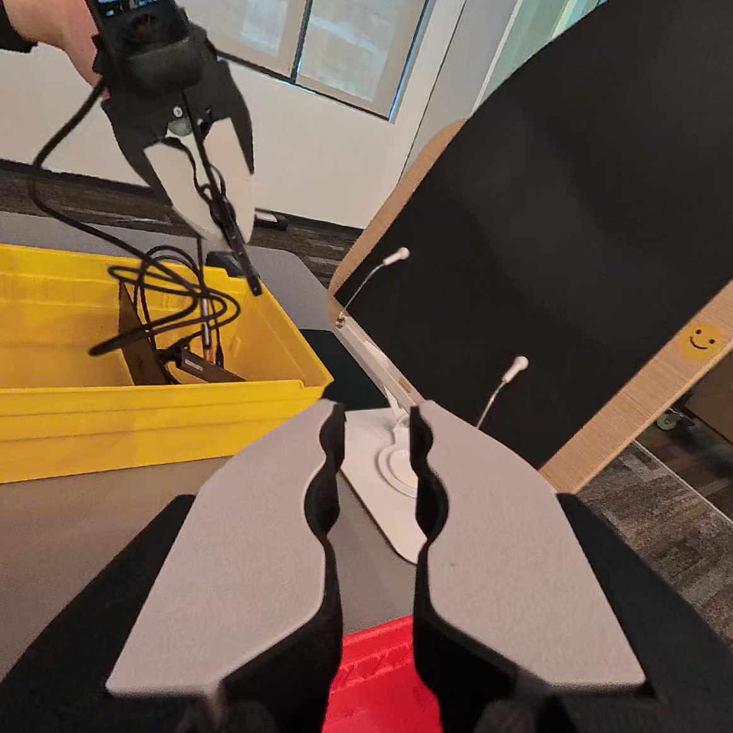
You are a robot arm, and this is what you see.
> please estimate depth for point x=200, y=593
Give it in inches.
Roughly 2.8 inches from the viewpoint.
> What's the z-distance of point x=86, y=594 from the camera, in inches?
Depth: 2.9 inches.
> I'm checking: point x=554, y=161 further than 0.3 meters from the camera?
yes
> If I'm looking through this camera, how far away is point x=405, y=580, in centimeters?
Somewhere near 44.9 centimeters.
